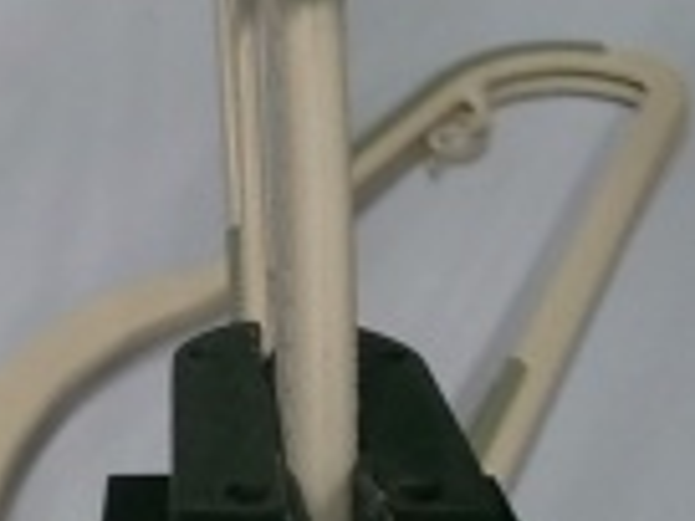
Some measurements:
[request] What distance separates the point at (442, 155) from the camera? In centimetres, please. Format: JSON
[reply] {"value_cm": 35.4}
[request] Distance of the point at (12, 145) from the lens? In centimetres, please. Format: JSON
[reply] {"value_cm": 34.1}
[request] depth from camera for the point at (651, 79)
In centimetres, please. Format: JSON
[reply] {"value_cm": 38.0}
[request] Depth reading at the point at (452, 283)? In centimetres, please. Format: JSON
[reply] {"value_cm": 32.3}
[request] Taking 90 centimeters as the threshold, is the point at (452, 22) beyond it from the camera? Format: JSON
[reply] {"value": false}
[request] Can you tell how far the point at (114, 257) is from the camera? In centimetres, please. Format: JSON
[reply] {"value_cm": 31.8}
[request] How long would a straight line from the point at (442, 155) to the point at (452, 283) be? In centimetres, please. Format: JSON
[reply] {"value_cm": 5.0}
[request] Is the gap between the camera and the point at (130, 273) smaller than 20 centimeters? Format: JSON
[reply] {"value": false}
